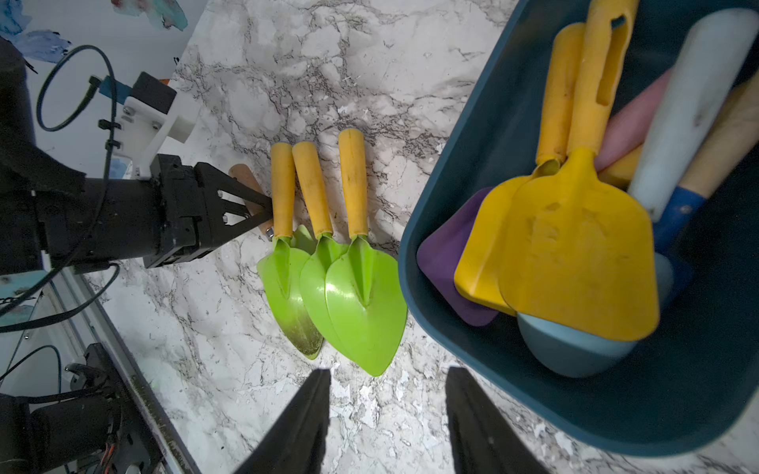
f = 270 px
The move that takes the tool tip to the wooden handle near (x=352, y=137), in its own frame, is 2.9 centimeters to the left, 5.3 centimeters up and 19.7 centimeters forward.
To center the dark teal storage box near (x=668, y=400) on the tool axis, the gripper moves 14.0 centimeters to the right and 3.8 centimeters down.
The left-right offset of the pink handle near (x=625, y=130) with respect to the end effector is 15.0 centimeters to the right.
